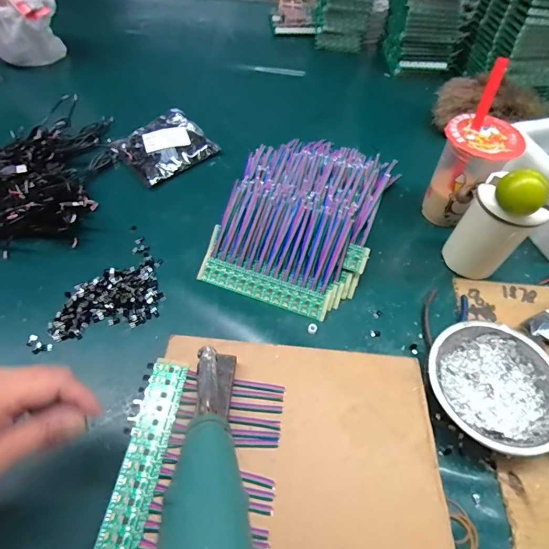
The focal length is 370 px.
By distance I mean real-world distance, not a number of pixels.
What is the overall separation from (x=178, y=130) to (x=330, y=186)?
293 millimetres

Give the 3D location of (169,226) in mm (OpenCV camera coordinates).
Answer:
(-149, -69, 519)

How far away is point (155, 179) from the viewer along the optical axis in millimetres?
549

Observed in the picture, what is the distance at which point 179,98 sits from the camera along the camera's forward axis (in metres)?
0.743

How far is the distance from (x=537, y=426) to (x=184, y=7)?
0.995 m

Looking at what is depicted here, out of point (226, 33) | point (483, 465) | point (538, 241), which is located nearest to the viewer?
point (483, 465)

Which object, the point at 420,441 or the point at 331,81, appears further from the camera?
the point at 331,81

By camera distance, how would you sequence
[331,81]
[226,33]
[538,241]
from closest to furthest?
[538,241] < [226,33] < [331,81]

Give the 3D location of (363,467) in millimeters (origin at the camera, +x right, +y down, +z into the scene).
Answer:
(77, 167, 330)

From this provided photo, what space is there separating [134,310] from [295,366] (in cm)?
19.9

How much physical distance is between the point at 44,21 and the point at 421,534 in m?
0.915

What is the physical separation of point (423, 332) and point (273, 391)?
200 mm

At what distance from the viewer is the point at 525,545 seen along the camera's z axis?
0.332 metres

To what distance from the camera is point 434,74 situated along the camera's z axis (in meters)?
0.752

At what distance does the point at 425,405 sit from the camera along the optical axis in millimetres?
362

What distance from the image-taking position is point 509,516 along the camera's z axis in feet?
1.128

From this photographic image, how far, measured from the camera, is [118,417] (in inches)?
14.57

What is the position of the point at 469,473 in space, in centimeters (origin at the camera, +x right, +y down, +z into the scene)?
(18.5, 18.9, 36.4)

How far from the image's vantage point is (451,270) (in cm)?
49.1

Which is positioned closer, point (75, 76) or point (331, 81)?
point (75, 76)

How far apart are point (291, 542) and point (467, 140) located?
447 millimetres

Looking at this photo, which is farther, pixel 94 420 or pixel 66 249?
pixel 66 249

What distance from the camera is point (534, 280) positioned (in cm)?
49.4
